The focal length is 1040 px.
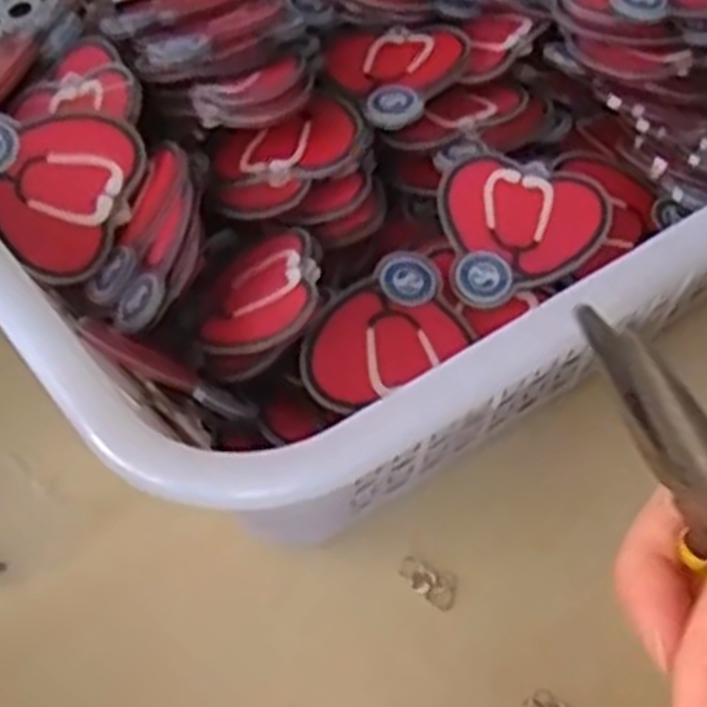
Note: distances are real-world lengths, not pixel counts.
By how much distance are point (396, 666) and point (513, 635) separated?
35 mm

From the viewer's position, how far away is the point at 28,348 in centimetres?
26.9

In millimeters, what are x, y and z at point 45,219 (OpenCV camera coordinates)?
(-90, -39, 321)

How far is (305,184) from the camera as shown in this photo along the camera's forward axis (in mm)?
336

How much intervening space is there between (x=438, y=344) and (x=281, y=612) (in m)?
0.091

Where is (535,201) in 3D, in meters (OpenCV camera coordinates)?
(0.058, -0.047, 0.328)

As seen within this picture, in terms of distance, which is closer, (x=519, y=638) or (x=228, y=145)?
(x=519, y=638)

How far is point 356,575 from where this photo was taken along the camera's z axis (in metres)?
0.307

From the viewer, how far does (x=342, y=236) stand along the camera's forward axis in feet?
1.088

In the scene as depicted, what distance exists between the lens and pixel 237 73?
0.345 meters

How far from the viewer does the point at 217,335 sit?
304 millimetres

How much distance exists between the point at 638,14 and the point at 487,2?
0.053 m

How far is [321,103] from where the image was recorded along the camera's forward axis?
0.351 meters

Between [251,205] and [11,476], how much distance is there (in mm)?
114

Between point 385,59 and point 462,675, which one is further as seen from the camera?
point 385,59

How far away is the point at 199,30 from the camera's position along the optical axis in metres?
0.354

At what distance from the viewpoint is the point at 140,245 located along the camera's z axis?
318 millimetres

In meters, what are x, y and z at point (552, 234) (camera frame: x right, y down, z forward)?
(0.062, -0.036, 0.322)

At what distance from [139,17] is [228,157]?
0.060 meters

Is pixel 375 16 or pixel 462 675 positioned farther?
pixel 375 16

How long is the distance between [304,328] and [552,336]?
0.073 metres
